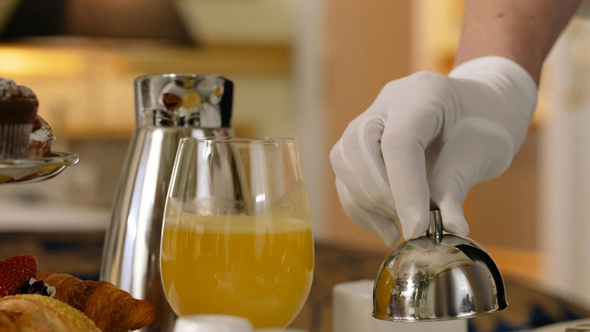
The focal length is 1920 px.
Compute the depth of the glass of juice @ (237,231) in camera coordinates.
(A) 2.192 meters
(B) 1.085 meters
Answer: (B) 1.085 meters
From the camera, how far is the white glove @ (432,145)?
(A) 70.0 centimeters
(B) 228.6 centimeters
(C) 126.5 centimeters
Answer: (C) 126.5 centimeters
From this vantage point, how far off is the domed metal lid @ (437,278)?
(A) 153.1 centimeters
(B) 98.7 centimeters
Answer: (B) 98.7 centimeters
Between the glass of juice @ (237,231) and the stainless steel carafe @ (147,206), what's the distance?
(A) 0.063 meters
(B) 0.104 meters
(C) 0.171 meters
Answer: (B) 0.104 meters
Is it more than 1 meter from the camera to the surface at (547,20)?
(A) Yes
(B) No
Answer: (A) Yes
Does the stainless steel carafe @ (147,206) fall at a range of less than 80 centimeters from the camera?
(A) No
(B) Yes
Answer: (A) No
